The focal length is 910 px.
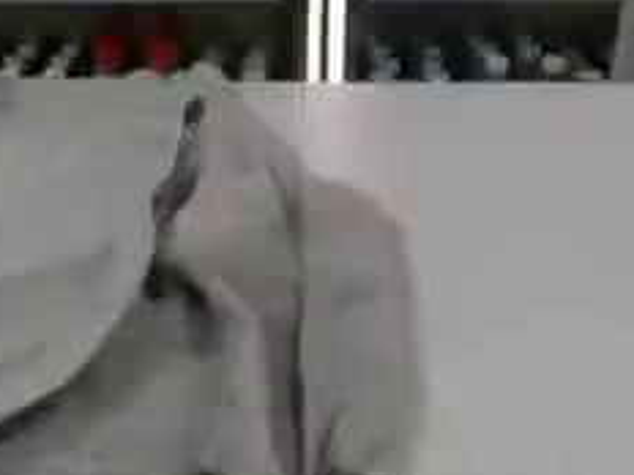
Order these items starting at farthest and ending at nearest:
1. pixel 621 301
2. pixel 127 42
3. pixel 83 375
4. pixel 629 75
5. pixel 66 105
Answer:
pixel 127 42 → pixel 629 75 → pixel 66 105 → pixel 621 301 → pixel 83 375

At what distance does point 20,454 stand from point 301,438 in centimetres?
7.6

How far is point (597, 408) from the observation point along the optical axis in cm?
27.3

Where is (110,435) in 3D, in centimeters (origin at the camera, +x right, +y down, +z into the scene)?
(-5.7, 5.5, 24.3)

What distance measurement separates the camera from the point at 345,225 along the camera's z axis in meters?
0.343

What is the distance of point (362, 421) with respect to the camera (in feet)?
0.831

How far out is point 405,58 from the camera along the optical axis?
143.0 centimetres

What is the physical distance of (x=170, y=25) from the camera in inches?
56.58

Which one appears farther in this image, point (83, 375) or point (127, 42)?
point (127, 42)

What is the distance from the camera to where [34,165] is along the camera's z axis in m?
0.416

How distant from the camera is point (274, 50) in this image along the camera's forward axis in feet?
4.694

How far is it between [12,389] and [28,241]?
10.3cm

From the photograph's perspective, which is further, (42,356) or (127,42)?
(127,42)

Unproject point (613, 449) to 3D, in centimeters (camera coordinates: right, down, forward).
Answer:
(8.3, 6.0, 25.5)

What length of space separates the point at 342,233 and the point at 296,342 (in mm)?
69

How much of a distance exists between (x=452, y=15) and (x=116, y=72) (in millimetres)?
528

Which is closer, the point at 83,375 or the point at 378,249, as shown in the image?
the point at 83,375

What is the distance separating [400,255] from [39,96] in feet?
0.887

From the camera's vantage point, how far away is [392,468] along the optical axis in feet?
0.797

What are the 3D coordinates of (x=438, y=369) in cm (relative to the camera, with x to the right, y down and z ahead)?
(3.8, 4.2, 28.7)

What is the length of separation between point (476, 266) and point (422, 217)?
45 mm

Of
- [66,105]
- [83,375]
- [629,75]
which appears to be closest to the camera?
[83,375]

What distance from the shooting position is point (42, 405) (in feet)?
0.825
